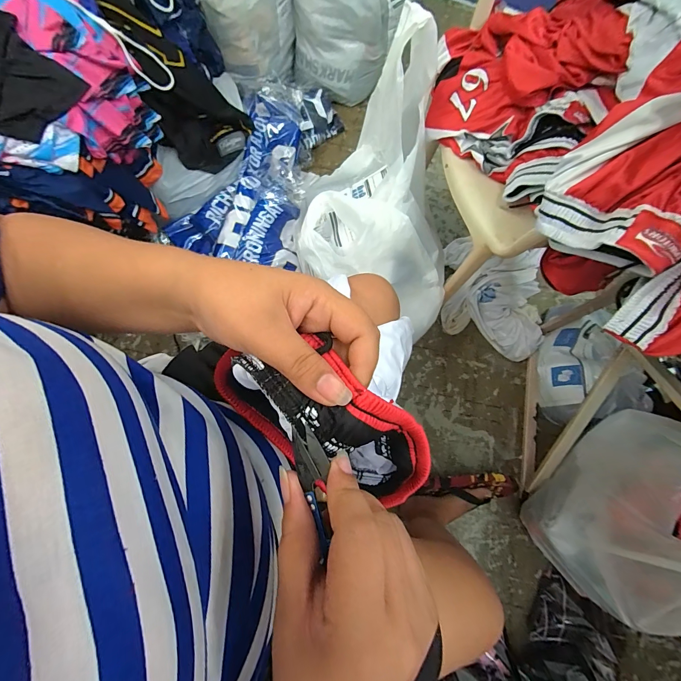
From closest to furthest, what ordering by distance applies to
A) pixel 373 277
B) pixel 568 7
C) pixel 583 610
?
pixel 373 277 < pixel 568 7 < pixel 583 610

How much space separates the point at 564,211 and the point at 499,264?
2.125ft

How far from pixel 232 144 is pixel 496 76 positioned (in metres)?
0.705

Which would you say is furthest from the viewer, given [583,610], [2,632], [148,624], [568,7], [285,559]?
[583,610]

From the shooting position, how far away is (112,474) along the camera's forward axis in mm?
161

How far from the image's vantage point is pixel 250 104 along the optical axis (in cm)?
102.6

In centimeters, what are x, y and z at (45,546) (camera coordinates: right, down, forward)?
(-11.6, 8.1, 13.4)

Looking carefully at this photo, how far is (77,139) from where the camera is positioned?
59.3cm

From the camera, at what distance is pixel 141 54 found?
2.441 ft

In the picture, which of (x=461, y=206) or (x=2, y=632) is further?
(x=461, y=206)

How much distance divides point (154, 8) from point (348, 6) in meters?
0.556

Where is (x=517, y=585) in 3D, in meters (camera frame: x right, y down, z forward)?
(0.457, 0.627, 0.858)

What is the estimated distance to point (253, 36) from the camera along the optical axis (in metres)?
0.953

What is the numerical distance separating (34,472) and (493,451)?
1.012 m

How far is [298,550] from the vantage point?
0.559 feet

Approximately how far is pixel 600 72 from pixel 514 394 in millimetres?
753

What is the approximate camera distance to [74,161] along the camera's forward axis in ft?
1.965

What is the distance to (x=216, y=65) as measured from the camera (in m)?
0.945

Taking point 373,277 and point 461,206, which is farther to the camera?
point 461,206

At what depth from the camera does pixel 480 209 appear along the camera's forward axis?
636 millimetres

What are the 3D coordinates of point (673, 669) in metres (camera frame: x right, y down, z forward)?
(0.816, 0.802, 0.816)

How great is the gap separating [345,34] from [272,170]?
497 mm

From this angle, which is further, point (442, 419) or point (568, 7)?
point (442, 419)
